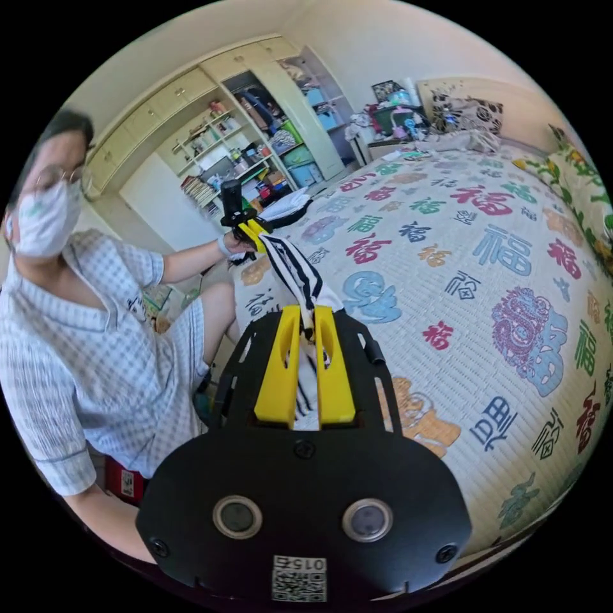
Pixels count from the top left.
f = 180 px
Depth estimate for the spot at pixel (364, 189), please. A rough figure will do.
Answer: Depth: 28 in.
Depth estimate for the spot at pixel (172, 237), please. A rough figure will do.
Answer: Depth: 93 in.
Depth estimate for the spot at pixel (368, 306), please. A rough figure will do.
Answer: Depth: 14 in.
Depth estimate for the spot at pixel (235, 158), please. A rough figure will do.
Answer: Depth: 76 in.
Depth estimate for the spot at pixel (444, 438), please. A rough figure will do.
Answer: Depth: 6 in.
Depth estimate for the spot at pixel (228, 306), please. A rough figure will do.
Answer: Depth: 25 in.
